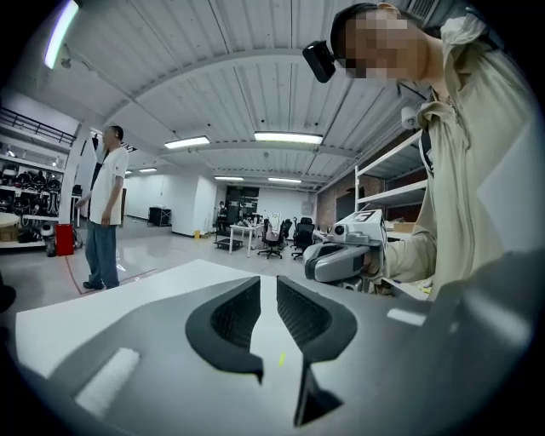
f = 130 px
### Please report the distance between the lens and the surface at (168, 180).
approx. 174.5 in

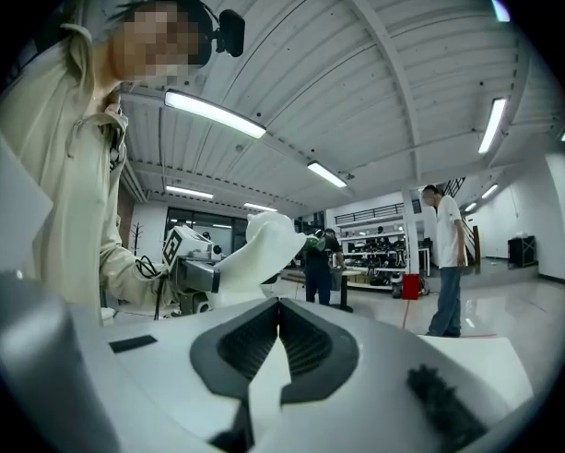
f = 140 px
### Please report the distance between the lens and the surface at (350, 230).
approx. 150.3 in

